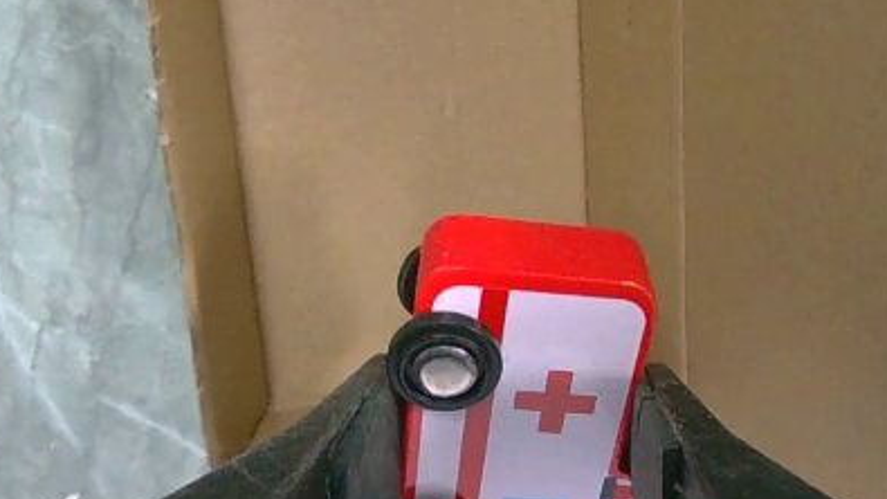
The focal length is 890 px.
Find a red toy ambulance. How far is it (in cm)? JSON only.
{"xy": [519, 356], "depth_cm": 12.8}
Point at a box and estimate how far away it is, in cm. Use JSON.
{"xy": [872, 23], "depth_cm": 12.8}
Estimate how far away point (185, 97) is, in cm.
18.5
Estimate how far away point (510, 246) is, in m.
0.127
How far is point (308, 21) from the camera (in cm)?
21.6
